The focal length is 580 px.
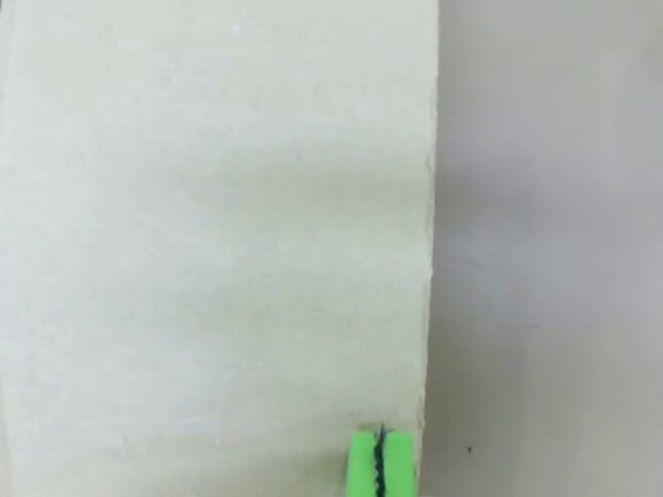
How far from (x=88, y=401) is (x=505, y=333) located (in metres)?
0.170

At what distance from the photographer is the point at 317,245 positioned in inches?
5.28

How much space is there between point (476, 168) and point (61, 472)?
0.633 ft

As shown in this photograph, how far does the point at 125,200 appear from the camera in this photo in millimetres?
135

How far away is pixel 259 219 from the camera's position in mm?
134

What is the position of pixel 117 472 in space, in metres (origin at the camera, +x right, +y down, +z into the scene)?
(-0.056, 0.057, 0.136)

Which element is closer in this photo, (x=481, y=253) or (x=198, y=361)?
(x=198, y=361)

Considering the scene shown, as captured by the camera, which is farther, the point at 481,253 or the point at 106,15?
the point at 481,253

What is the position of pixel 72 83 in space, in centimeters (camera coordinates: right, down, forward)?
(-6.6, -4.3, 13.5)

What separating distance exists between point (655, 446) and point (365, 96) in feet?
0.694

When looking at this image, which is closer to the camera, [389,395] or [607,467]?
[389,395]

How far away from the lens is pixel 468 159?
239mm

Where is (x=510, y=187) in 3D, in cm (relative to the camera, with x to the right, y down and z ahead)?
(7.5, -2.7, 23.7)

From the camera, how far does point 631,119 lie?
23.2cm

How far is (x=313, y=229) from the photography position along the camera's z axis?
13.4cm

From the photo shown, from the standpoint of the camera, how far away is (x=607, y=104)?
0.233 metres

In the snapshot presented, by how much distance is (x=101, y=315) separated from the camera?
13.6 cm

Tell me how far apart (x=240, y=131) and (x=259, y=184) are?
0.013 meters

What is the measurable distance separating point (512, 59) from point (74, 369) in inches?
8.25

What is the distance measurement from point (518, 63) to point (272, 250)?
6.40 inches

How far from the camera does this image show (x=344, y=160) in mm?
134
